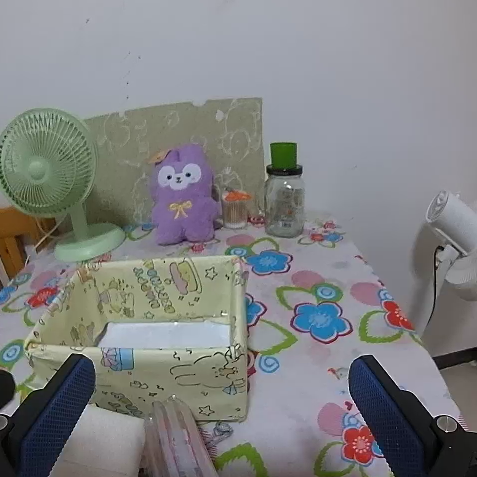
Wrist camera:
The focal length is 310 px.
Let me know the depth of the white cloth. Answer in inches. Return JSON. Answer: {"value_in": 6.7}
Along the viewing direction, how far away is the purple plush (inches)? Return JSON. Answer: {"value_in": 23.7}
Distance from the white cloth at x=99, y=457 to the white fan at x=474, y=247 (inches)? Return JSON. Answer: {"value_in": 31.6}
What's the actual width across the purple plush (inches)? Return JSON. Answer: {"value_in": 4.9}
